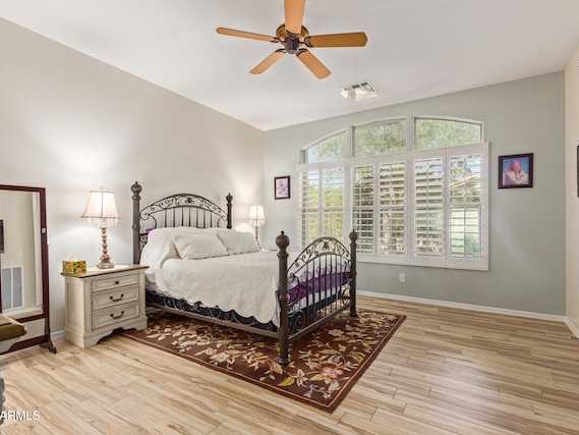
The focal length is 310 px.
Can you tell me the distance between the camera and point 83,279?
2.92 meters

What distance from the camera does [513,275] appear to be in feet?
12.5

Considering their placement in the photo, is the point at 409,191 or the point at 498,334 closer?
the point at 498,334

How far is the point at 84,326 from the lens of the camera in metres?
2.93

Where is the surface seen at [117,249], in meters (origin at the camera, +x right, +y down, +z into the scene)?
(-2.08, 0.38, 3.72)

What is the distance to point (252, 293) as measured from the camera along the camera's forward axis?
2705mm

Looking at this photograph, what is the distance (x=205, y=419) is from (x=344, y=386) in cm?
99

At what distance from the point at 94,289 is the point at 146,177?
1595 mm

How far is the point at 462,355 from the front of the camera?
9.03ft

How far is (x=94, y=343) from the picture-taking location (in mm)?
2995

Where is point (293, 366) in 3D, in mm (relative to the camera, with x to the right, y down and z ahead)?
(34, 1244, 2560)

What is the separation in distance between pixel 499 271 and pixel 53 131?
212 inches

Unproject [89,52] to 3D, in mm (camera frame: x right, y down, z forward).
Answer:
(-2178, -1790, 3348)

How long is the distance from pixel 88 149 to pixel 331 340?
3.34m

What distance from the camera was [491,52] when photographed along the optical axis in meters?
3.19

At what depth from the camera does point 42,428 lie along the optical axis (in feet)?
6.02

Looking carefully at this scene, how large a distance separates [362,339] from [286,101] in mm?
3376

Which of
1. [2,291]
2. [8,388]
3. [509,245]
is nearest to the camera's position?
[8,388]

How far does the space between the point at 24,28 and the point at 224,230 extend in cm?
293

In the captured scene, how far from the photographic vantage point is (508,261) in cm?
385

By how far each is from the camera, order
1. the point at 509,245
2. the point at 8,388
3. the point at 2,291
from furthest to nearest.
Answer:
the point at 509,245, the point at 2,291, the point at 8,388

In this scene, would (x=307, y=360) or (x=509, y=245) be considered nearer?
(x=307, y=360)

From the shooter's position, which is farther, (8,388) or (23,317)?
(23,317)
